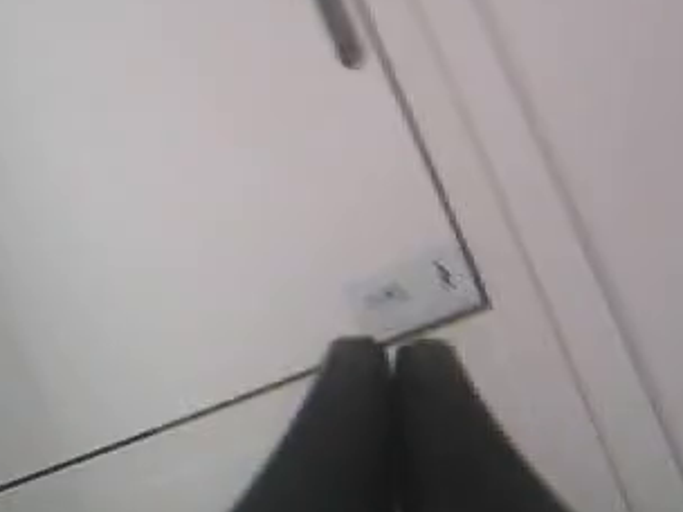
Guess how far the pale cabinet door @ (108, 77) is from the lens. 1.38m.
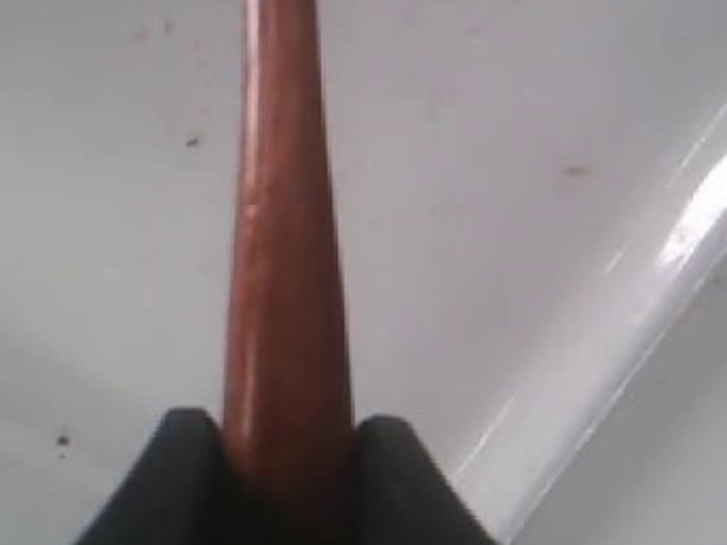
Guess how far the spoon @ (284, 180) is from the lens. 0.11m.
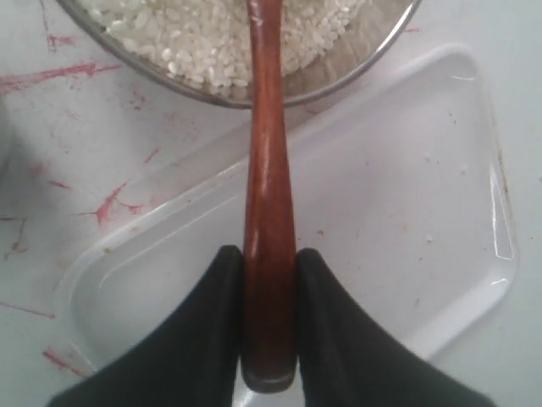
Guess how far the spoon @ (267, 153) is from the lens. 0.11m.
